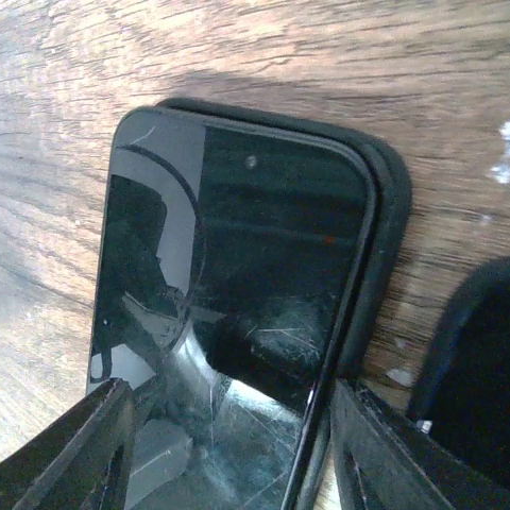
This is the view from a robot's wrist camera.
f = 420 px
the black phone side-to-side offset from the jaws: 0.2 cm right.
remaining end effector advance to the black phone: 2.3 cm.
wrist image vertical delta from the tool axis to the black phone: 3.7 cm up.
